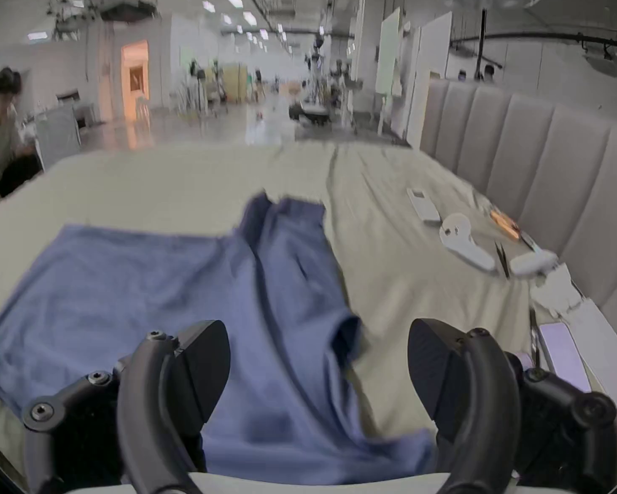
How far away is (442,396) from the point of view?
0.07 m

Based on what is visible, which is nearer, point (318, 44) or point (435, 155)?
point (435, 155)

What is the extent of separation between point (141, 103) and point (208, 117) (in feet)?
7.80

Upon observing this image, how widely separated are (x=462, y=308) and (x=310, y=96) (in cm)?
420.3

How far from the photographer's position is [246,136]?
3.14 metres

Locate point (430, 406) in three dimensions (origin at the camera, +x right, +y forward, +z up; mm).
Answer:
(50, 80, -70)

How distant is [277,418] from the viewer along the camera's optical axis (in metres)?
0.19

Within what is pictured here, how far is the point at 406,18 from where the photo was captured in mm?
3540

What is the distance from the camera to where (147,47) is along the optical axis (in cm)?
406.0

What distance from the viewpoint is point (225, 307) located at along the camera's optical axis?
0.945 ft

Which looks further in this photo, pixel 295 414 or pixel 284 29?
pixel 284 29

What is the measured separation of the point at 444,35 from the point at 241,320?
2.99 m

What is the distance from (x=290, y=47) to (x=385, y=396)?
24.989ft

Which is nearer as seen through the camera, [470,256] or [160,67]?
[470,256]

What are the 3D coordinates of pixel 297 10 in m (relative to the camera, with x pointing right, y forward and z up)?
(-0.415, 4.569, 6.738)

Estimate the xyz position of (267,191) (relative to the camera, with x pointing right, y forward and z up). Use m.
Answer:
(-0.097, 0.549, 0.130)

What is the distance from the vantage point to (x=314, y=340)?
0.778 ft

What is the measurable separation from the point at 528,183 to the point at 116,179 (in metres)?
1.18

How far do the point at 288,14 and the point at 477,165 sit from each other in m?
7.66

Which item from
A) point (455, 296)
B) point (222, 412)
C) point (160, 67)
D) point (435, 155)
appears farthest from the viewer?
point (160, 67)

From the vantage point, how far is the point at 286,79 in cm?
565.5

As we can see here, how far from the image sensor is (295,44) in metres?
5.10

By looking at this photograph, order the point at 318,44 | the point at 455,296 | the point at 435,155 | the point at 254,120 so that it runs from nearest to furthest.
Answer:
the point at 455,296 < the point at 435,155 < the point at 318,44 < the point at 254,120
